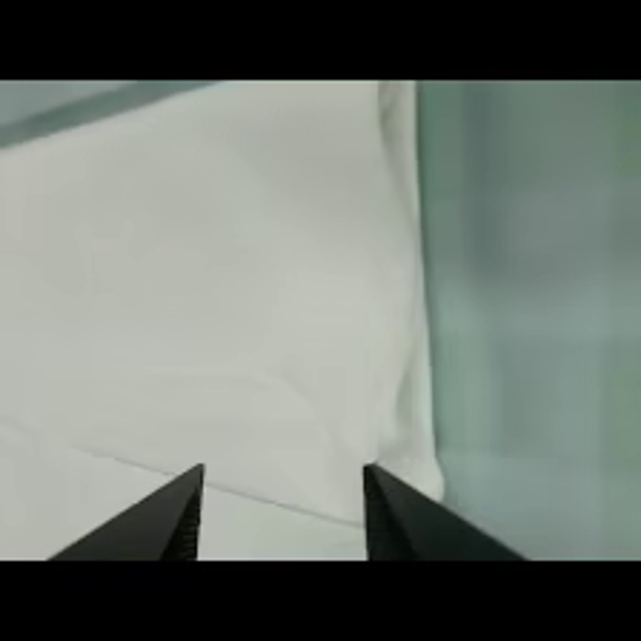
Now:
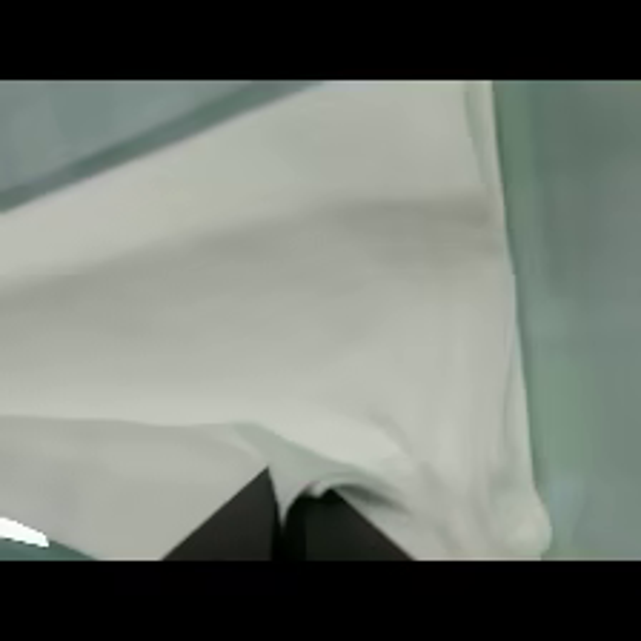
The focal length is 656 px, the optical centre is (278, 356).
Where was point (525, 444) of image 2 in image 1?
[418, 415]
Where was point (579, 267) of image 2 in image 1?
[465, 264]
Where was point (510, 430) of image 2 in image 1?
[406, 402]
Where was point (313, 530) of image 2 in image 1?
on the gripper
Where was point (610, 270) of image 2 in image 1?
[490, 269]
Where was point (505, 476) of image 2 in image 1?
[400, 441]
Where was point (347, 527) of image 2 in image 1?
on the gripper
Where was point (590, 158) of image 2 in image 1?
[477, 167]
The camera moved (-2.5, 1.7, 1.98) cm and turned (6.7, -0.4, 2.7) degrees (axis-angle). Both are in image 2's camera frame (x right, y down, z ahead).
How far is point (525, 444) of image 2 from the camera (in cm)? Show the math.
Same point in image 1: (418, 415)
Lens distortion: small
Corrected for the turn = (418, 415) rotated by (-6.7, 0.4, -2.7) degrees = (430, 487)
Disparity in x = 430 - 525 = -95 px
Pixels from centre = 430 - 278 = 152 px
Depth = (focal length * move right - pixels from centre * move ahead) / disparity = (656 * (-2.5) - 152 * 1.98) / (-95) = (-1640 - 300.96) / (-95) = -1940.96 / (-95) = 20.4 cm
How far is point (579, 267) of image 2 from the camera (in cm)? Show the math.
Same point in image 1: (465, 264)
Lens distortion: small
Corrected for the turn = (465, 264) rotated by (-6.7, 0.4, -2.7) degrees = (465, 332)
Disparity in x = 465 - 579 = -114 px
Pixels from centre = 465 - 278 = 187 px
Depth = (focal length * move right - pixels from centre * move ahead) / disparity = (656 * (-2.5) - 187 * 1.98) / (-114) = (-1640 - 370.26) / (-114) = -2010.26 / (-114) = 17.6 cm
